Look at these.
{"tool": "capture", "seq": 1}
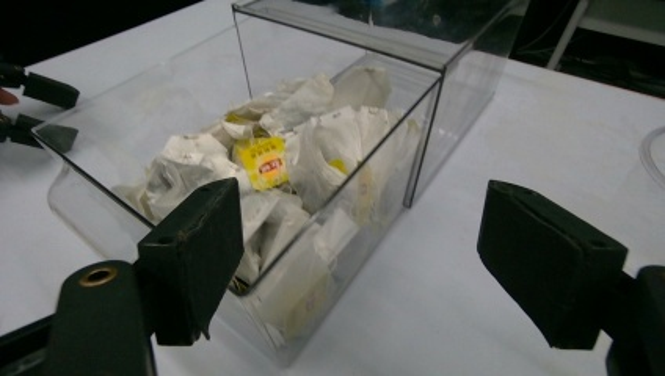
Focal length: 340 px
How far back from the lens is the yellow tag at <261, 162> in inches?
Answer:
8.3 inches
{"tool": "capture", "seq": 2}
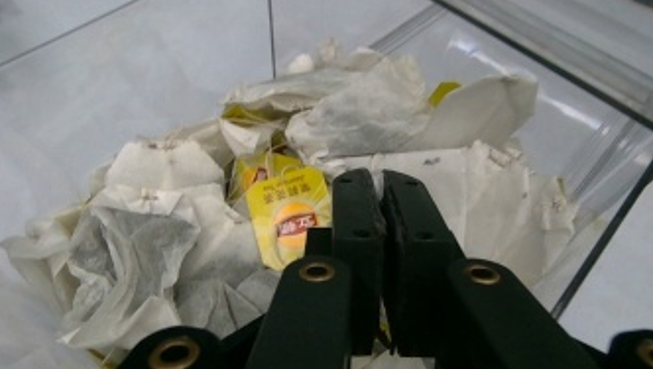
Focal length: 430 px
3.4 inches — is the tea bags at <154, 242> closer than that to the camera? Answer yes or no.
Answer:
no
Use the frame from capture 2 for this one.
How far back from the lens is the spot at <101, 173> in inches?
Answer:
6.1 inches
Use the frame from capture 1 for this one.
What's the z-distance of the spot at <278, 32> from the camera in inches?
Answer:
9.4 inches
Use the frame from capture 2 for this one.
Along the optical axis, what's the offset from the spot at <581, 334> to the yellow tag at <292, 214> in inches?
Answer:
-1.3 inches
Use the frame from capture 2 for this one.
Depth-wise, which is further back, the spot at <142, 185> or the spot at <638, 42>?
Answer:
the spot at <638, 42>
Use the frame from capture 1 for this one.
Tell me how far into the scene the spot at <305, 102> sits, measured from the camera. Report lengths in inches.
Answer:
9.1 inches
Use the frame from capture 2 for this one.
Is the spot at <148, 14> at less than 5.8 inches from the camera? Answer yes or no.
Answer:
no
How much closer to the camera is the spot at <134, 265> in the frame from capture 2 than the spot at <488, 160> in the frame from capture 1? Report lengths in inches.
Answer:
6.5 inches
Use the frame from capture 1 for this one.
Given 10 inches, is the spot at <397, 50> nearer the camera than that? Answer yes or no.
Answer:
yes
